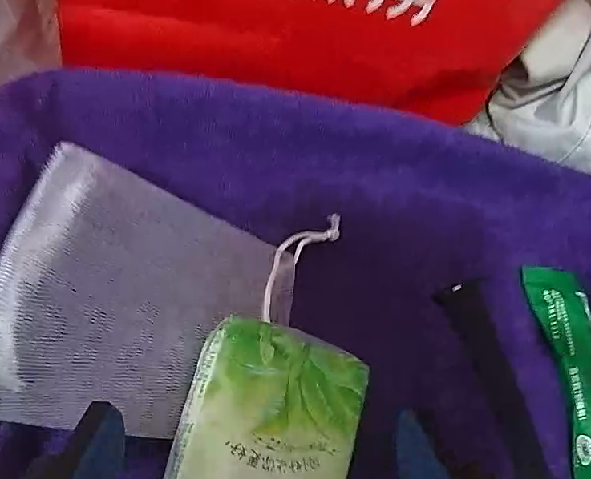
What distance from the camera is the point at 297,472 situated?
0.136 m

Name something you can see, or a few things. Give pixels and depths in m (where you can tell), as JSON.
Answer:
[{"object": "purple towel", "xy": [349, 175], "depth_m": 0.230}, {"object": "white mesh pouch", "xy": [108, 288]}, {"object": "green tissue pack", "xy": [269, 432], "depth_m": 0.137}]

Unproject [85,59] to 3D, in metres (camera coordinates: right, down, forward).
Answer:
(-0.097, -0.087, 0.207)

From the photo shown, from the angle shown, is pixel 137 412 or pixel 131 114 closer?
pixel 137 412

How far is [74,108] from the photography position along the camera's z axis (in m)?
0.177

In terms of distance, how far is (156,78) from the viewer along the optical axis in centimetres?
19.3

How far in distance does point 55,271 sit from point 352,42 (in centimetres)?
15.9

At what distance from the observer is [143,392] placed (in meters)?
0.143

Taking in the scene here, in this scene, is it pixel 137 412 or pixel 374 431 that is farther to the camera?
pixel 374 431

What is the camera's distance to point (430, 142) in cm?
23.4

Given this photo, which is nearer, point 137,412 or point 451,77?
point 137,412

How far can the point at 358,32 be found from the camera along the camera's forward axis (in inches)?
8.13

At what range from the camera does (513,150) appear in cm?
25.0

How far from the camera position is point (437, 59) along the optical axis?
0.223 m

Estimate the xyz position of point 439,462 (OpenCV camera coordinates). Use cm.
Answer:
(2.9, 4.3, 8.7)

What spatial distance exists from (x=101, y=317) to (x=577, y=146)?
28.2 centimetres

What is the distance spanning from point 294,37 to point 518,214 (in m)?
0.158

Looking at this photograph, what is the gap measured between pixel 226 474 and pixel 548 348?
7.27 inches
